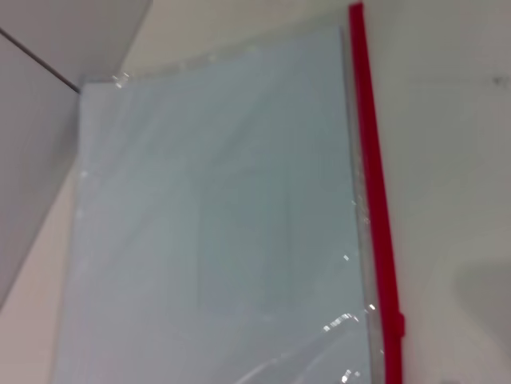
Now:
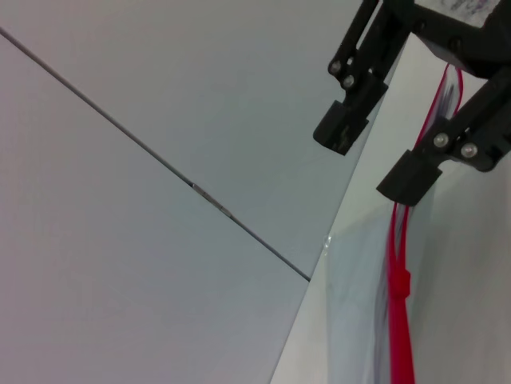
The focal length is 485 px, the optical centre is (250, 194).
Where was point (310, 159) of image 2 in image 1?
out of view
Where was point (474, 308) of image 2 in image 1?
[256, 134]
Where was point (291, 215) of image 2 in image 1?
[72, 25]
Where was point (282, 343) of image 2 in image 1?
[64, 174]
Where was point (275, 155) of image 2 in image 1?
out of view
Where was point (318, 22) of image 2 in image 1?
out of view
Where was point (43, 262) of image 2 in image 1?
out of view
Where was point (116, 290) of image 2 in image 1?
out of view
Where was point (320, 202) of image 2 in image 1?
[113, 14]
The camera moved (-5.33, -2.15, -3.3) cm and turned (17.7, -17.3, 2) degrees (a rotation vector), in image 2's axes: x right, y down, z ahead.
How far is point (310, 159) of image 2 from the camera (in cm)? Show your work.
Same point in image 1: out of view, so can't triangulate
Depth by eye ≈ 46.1 cm
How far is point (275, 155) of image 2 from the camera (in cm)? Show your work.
Same point in image 1: out of view, so can't triangulate
Depth by eye ≈ 43.2 cm
